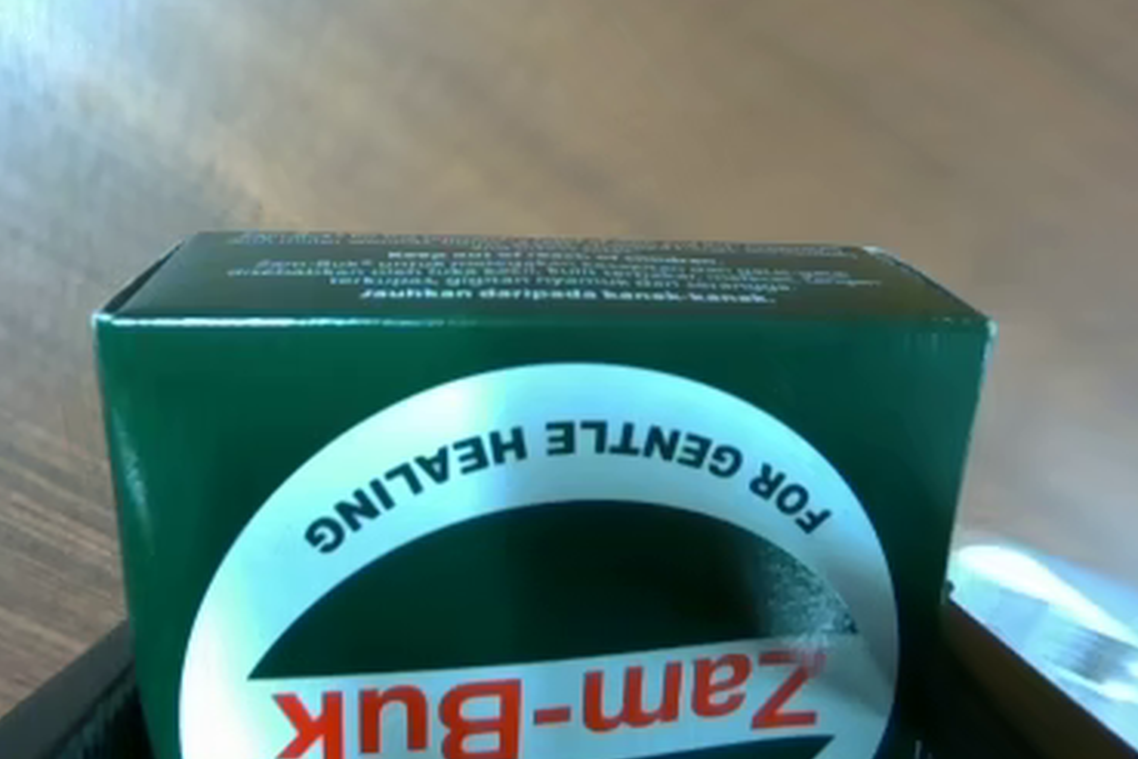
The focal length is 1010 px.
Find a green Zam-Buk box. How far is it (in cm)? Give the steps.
Pixel: (538, 476)
Edges: (120, 527), (947, 531)
Size in the image = √((947 - 120)² + (531 - 527)²) = 827 px
Physical size ≈ 5.9 cm
Depth = focal length × physical size / size in the image = 1010 × 5.9 / 827 = 7.2 cm
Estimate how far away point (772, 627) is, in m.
0.075
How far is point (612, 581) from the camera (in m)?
0.072
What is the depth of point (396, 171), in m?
0.220
